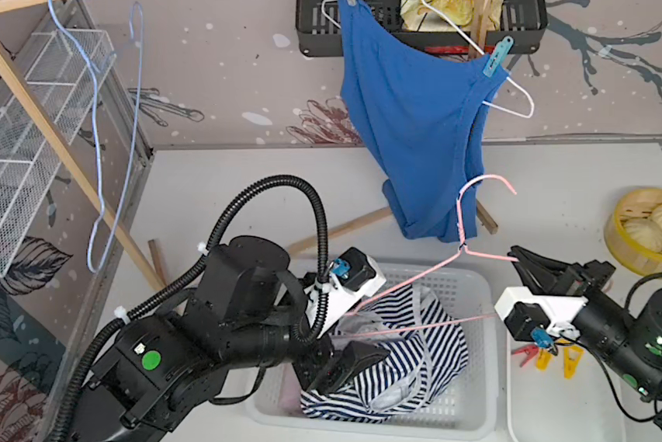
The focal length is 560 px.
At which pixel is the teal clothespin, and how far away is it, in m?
(498, 53), 0.708 m
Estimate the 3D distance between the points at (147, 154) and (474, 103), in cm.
81.2
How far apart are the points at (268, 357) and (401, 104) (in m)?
0.456
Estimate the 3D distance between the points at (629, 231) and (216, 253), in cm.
79.3
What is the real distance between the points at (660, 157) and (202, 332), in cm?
107.8
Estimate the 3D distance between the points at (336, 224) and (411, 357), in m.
0.376
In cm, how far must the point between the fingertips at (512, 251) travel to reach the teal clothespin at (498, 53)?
24.7
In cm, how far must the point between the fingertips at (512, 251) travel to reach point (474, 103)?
22.1
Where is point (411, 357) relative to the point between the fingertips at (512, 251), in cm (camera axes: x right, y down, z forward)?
-11.3, 15.9, 11.5
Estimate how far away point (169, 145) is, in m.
1.263
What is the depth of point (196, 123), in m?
1.231
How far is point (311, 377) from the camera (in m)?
0.567
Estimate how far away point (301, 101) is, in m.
1.214
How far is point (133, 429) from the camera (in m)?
0.426
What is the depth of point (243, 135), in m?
1.254
